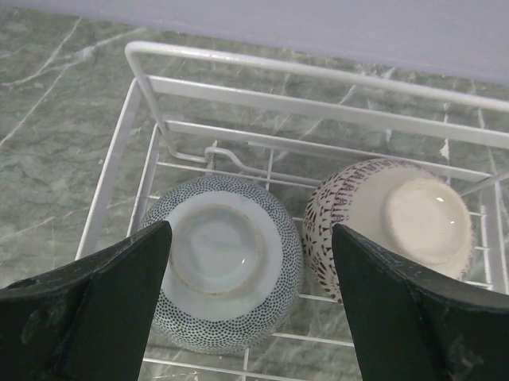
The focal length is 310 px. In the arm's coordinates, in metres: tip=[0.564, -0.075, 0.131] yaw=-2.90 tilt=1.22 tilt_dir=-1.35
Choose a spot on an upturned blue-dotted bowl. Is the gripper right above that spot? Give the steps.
Upturned blue-dotted bowl: pixel (218, 275)
Where the gripper would land: (255, 236)
Error right in the picture ≈ -0.018 m
Error up in the picture ≈ -0.019 m
Picture right, in the arm's axes = (cos(yaw), sin(yaw)) = (cos(-2.90), sin(-2.90)) = (-0.971, -0.239)
Picture up, in the arm's axes = (-sin(yaw), cos(yaw)) = (0.239, -0.971)
Move = error right · picture right + error up · picture up = -0.018 · (-0.971, -0.239) + (-0.019) · (0.239, -0.971) = (0.013, 0.023) m
Target = tip + move = (0.564, -0.075) + (0.013, 0.023) = (0.577, -0.052) m
Length of the move = √(0.013² + 0.023²) = 0.026 m
Lined up (within 0.02 m)? 0.026 ≥ 0.02, so no
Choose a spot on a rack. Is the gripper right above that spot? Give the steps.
Rack: pixel (238, 59)
Where the gripper would land: (255, 236)
Error right in the picture ≈ -0.010 m
Error up in the picture ≈ 0.076 m
Picture right, in the arm's axes = (cos(yaw), sin(yaw)) = (cos(-2.90), sin(-2.90)) = (-0.971, -0.239)
Picture up, in the arm's axes = (-sin(yaw), cos(yaw)) = (0.239, -0.971)
Move = error right · picture right + error up · picture up = -0.010 · (-0.971, -0.239) + 0.076 · (0.239, -0.971) = (0.028, -0.071) m
Target = tip + move = (0.564, -0.075) + (0.028, -0.071) = (0.592, -0.146) m
Length of the move = √(0.028² + (-0.071)²) = 0.076 m
Lined up (within 0.02 m)? 0.076 ≥ 0.02, so no
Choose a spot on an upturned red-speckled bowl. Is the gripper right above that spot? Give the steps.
Upturned red-speckled bowl: pixel (397, 223)
Where the gripper would land: (255, 236)
Error right in the picture ≈ 0.077 m
Error up in the picture ≈ 0.009 m
Picture right, in the arm's axes = (cos(yaw), sin(yaw)) = (cos(-2.90), sin(-2.90)) = (-0.971, -0.239)
Picture up, in the arm's axes = (-sin(yaw), cos(yaw)) = (0.239, -0.971)
Move = error right · picture right + error up · picture up = 0.077 · (-0.971, -0.239) + 0.009 · (0.239, -0.971) = (-0.073, -0.027) m
Target = tip + move = (0.564, -0.075) + (-0.073, -0.027) = (0.491, -0.102) m
Length of the move = √((-0.073)² + (-0.027)²) = 0.078 m
Lined up (within 0.02 m)? 0.078 ≥ 0.02, so no
